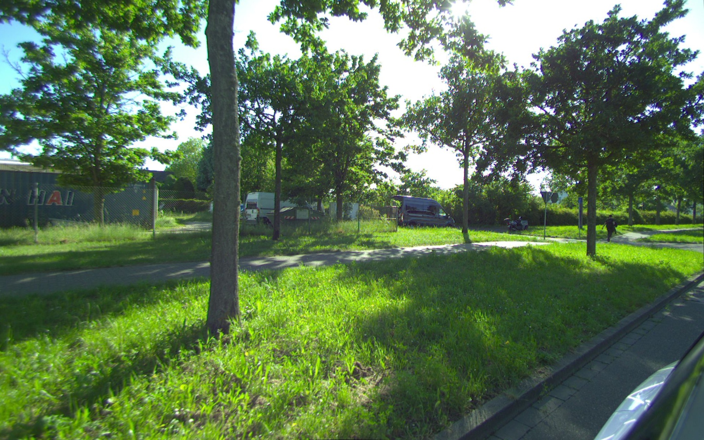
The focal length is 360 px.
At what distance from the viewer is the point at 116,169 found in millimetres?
13816

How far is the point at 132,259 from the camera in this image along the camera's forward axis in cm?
824

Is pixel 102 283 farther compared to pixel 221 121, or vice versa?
pixel 102 283

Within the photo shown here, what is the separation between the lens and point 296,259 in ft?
29.7

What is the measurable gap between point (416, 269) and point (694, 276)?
6.65 m

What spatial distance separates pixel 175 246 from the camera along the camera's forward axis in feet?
34.4

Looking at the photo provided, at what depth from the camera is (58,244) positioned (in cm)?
1086

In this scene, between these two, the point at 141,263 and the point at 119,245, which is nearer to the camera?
the point at 141,263

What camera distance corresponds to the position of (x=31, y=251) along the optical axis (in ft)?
29.5

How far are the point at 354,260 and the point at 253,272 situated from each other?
325 cm

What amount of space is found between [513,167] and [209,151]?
58891 mm

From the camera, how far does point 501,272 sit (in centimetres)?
840

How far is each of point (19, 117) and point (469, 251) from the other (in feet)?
56.7

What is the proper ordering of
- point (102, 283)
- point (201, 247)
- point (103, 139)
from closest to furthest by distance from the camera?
point (102, 283), point (201, 247), point (103, 139)

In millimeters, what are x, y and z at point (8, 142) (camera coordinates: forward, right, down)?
(11949, -11120, -2303)

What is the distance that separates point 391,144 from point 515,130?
953cm

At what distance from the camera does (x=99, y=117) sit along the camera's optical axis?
1300 centimetres

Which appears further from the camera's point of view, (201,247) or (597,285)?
(201,247)

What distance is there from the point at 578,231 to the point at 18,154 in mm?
34900

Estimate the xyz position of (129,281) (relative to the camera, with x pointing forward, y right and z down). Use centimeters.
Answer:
(618, -370, 107)

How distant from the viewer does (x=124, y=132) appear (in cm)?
1336

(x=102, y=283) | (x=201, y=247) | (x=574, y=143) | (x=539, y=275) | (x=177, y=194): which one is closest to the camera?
(x=102, y=283)

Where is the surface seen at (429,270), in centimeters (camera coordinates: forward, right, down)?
(813, 184, 118)
